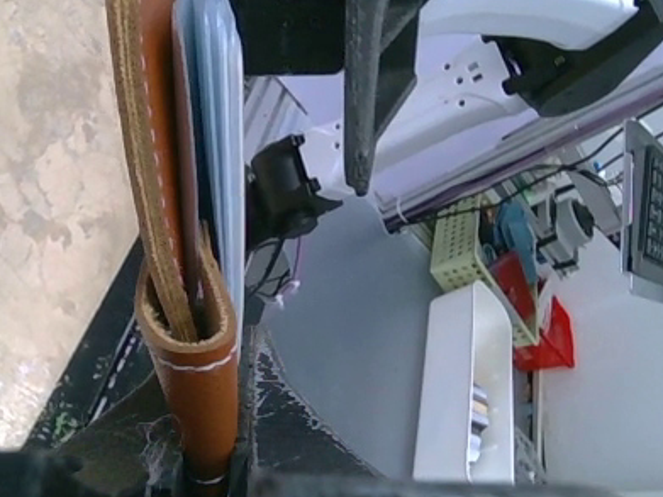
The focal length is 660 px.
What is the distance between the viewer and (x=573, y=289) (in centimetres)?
354.3

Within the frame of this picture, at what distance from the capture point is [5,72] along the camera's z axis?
0.563m

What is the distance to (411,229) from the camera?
106.5 cm

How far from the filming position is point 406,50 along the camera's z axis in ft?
0.701

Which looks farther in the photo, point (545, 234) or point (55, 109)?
point (545, 234)

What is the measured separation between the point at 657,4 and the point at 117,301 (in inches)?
18.48

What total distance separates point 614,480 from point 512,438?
2.251 metres

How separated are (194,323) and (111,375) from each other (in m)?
0.494

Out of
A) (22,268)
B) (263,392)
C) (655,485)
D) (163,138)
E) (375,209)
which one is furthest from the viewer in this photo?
(655,485)

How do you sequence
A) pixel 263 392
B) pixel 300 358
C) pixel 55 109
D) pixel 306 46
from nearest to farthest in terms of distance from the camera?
pixel 263 392 < pixel 306 46 < pixel 55 109 < pixel 300 358

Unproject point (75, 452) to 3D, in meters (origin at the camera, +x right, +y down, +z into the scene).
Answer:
(-0.030, 0.024, 0.074)

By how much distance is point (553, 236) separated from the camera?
1526 millimetres

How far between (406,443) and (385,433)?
0.042 metres

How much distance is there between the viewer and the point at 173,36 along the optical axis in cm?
7.6

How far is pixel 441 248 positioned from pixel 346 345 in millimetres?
317

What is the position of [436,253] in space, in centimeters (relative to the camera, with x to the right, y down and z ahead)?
(16.4, 0.7, 106.7)

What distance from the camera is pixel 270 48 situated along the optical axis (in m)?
0.214

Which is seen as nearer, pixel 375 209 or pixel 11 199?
pixel 11 199

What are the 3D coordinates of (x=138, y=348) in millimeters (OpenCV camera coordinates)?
(-170, 88, 570)

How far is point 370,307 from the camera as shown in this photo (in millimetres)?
887

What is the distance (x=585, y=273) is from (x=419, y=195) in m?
2.804

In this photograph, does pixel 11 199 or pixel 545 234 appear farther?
pixel 545 234

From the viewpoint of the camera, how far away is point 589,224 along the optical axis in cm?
154.2
